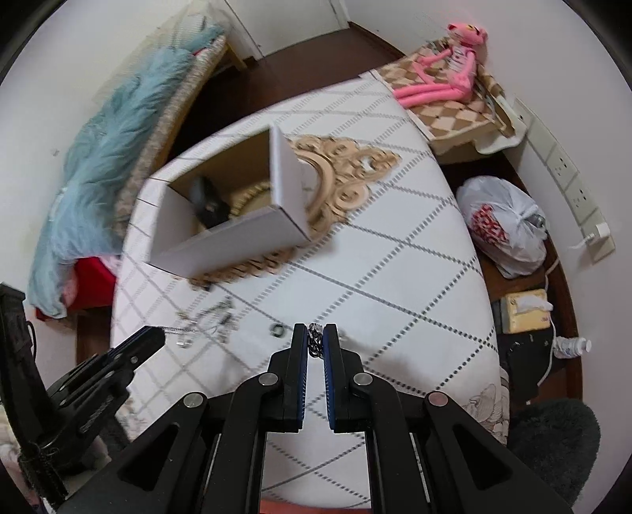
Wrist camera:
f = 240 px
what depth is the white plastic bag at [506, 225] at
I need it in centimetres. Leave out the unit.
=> 40.2
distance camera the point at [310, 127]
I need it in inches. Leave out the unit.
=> 12.2
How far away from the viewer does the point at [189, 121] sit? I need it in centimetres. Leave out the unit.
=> 153.6
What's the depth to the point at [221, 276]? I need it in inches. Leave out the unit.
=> 10.9
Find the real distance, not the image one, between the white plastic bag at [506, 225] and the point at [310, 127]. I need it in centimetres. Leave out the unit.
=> 44.6
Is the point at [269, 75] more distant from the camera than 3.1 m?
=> no
